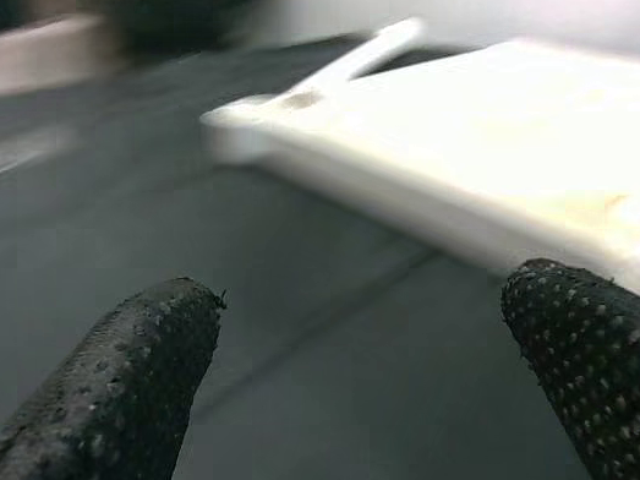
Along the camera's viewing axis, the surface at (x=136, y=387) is 2.6 in out.
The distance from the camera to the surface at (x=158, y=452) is 2.8 in.
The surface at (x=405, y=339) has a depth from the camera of 8.8 in.
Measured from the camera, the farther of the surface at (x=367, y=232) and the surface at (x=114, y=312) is the surface at (x=367, y=232).
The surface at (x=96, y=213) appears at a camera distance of 12.2 in.
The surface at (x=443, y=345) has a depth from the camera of 8.7 in.
